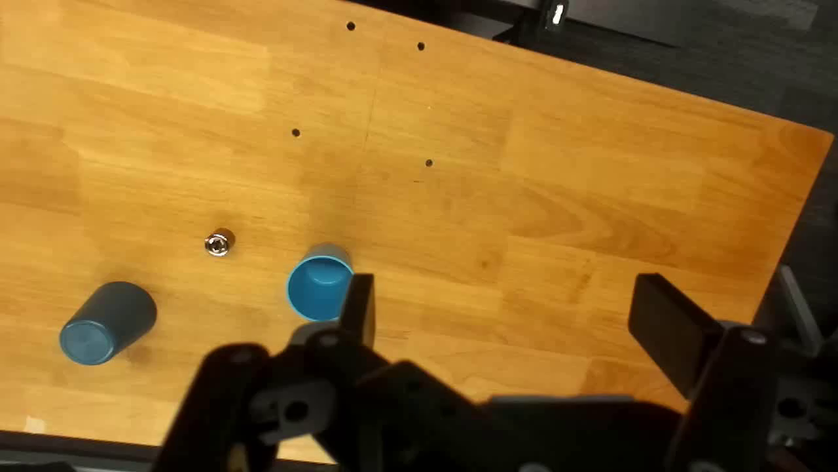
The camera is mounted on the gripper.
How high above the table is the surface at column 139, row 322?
Approx. 3.7 cm.
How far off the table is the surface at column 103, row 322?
Approx. 7.9 cm.
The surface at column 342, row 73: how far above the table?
Approx. 0.0 cm.
